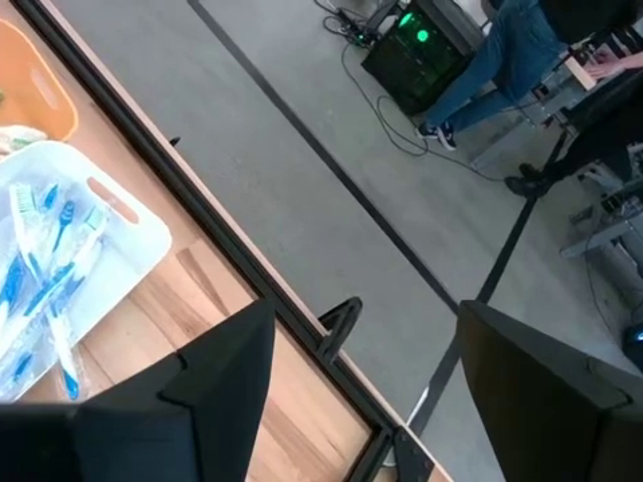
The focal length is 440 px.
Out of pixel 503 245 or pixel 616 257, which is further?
pixel 616 257

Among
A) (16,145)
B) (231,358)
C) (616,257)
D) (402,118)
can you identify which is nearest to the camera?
(231,358)

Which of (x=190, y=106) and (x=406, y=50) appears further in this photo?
(x=406, y=50)

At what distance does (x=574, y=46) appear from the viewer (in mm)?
2182

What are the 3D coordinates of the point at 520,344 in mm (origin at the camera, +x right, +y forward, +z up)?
(36, 79, -19)

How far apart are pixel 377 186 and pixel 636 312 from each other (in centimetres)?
253.9

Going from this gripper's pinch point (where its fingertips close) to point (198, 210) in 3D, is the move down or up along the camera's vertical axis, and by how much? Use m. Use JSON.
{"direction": "up", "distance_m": 0.053}

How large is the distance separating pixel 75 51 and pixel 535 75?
92.87 inches

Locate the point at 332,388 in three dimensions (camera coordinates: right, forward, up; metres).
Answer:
(0.013, 0.501, -0.171)

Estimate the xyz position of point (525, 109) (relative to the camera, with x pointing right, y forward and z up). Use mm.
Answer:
(1287, 2717, 831)

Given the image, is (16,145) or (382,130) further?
(382,130)

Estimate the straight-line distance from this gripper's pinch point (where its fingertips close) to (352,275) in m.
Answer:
1.787

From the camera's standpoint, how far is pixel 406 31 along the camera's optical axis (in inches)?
105.67

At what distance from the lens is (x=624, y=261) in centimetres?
326.3

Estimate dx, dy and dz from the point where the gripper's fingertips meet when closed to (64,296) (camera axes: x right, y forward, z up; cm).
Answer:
(-20.4, 21.7, -2.3)

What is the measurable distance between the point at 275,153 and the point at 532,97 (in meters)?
1.719

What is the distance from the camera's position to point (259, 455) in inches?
16.49

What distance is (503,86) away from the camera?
96.23 inches

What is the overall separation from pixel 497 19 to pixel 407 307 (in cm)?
155.4

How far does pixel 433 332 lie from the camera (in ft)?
6.547

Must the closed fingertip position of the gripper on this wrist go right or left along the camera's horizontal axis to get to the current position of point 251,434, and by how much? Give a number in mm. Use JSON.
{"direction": "left", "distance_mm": 26}

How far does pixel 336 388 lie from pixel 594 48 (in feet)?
9.235

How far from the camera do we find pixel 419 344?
6.253ft

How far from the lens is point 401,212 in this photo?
2.312 metres

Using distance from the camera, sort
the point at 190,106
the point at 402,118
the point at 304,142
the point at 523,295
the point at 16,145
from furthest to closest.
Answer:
the point at 402,118
the point at 523,295
the point at 304,142
the point at 190,106
the point at 16,145

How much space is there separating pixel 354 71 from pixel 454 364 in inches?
73.68

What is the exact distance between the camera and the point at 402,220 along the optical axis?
7.501ft
